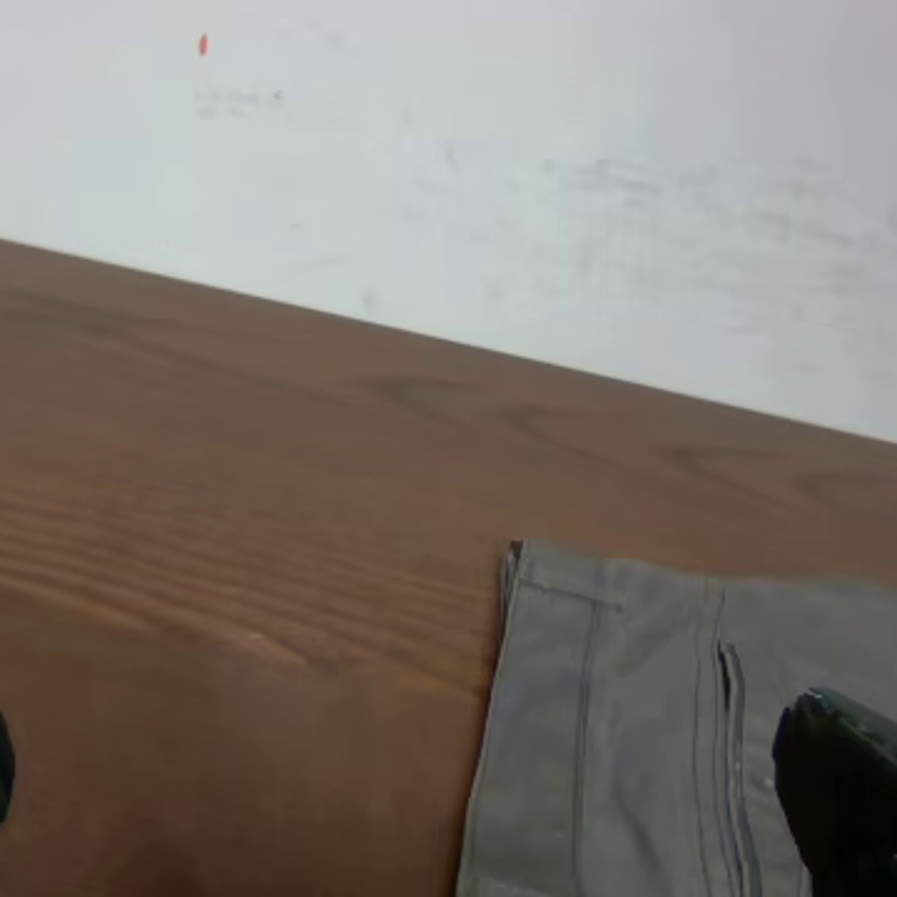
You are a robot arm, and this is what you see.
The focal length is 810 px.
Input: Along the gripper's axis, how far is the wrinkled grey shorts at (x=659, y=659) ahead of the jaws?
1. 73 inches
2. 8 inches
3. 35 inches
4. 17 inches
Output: 2
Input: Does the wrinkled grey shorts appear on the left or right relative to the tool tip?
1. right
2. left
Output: 1
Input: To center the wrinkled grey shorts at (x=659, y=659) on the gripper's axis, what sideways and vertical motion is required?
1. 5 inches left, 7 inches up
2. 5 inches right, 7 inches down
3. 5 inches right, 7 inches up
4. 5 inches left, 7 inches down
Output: 2
